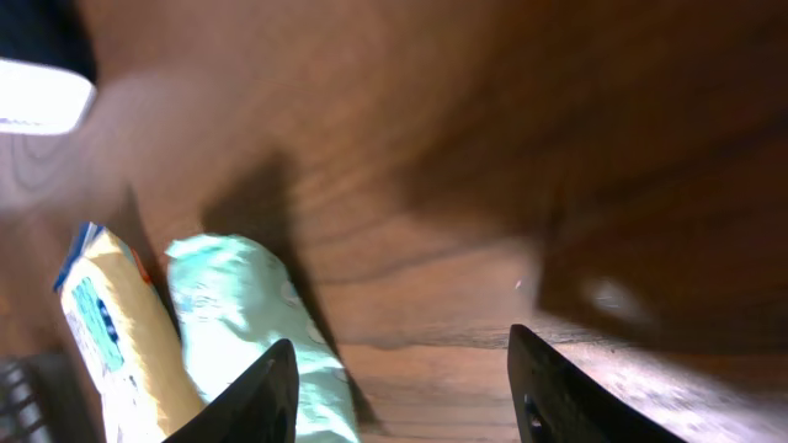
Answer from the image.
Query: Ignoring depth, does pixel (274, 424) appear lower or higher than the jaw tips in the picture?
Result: In the picture, pixel (274, 424) appears lower than the jaw tips.
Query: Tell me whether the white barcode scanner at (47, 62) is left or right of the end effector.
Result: Hmm, left.
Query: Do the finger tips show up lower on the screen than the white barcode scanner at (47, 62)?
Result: Yes.
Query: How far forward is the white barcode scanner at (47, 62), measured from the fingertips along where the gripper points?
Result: 15.9 centimeters from the fingertips.
